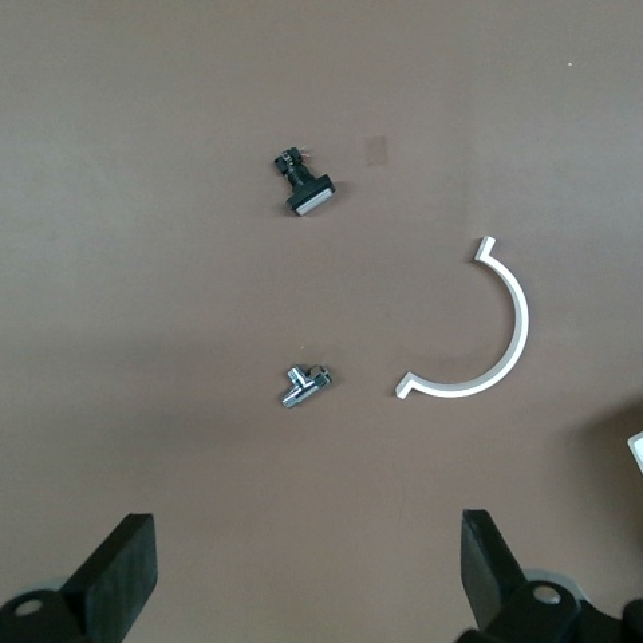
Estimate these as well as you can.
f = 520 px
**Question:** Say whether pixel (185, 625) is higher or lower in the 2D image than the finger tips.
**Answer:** Lower.

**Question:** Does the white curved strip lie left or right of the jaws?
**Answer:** Right.

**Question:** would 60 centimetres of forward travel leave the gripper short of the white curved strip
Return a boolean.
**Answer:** False

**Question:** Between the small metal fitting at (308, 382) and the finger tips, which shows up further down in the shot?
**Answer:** The finger tips.

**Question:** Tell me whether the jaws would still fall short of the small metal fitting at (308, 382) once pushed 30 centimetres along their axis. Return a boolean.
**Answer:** True

